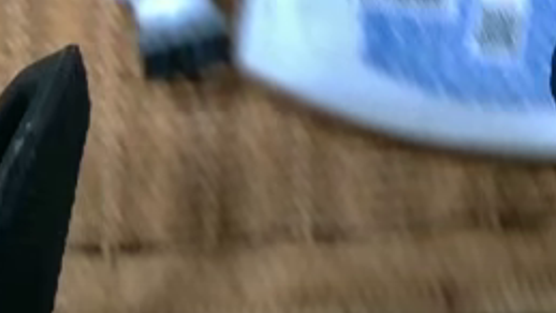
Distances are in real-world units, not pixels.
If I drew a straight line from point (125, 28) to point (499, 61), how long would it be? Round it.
4 inches
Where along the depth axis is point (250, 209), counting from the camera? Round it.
9 inches
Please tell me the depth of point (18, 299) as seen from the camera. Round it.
4 inches
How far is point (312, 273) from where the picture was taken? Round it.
8 inches
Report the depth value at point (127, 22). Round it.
8 inches
